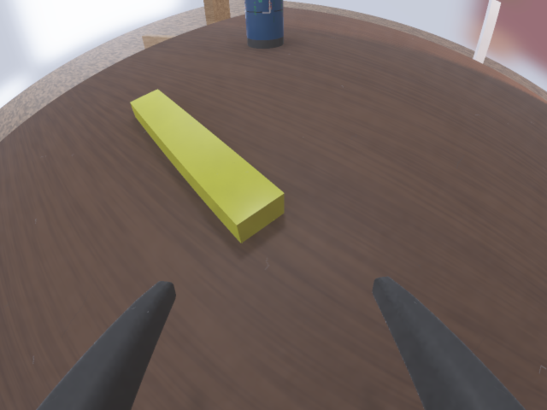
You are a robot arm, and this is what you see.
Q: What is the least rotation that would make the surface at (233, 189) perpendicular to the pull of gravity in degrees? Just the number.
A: 0
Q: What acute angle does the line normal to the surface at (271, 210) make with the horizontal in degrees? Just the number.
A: 0
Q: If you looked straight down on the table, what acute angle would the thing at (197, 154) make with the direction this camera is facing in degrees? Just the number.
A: 39
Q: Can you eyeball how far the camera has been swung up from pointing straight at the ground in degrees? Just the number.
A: 39
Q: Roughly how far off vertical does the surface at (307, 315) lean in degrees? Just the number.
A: 90
